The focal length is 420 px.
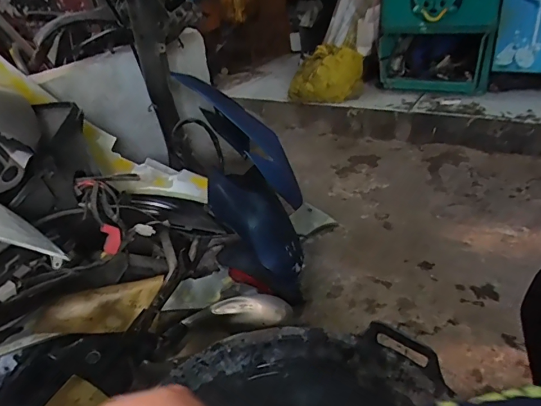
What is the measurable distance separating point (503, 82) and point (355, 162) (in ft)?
2.269

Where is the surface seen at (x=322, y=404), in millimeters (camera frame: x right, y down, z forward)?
(79, 304, 635)

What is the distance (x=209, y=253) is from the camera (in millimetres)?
1093

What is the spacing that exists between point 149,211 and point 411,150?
93.9cm

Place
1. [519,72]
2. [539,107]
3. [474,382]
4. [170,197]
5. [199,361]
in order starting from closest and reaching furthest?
[199,361]
[474,382]
[170,197]
[539,107]
[519,72]

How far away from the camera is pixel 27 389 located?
2.387 feet

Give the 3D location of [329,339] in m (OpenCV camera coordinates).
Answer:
(0.086, 0.200, 0.614)

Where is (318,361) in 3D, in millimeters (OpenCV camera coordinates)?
(71, 235, 624)

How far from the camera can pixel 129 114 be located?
46.04 inches

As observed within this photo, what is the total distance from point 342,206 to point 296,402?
68.0 cm

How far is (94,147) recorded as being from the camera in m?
0.902

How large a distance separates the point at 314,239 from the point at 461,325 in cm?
40.2

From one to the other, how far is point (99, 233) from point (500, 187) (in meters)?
1.106

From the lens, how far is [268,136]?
1102 mm

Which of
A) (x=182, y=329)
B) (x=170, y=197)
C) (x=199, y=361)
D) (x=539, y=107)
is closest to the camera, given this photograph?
(x=199, y=361)

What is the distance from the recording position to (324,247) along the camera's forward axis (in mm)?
1064

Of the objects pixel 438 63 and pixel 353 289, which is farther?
pixel 438 63

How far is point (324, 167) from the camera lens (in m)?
1.405

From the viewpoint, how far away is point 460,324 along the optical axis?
2.705 ft

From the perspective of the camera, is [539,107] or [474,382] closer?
[474,382]

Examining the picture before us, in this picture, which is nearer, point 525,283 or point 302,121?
point 525,283

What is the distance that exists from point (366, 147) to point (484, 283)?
2.353 ft

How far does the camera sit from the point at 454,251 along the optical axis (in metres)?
1.029
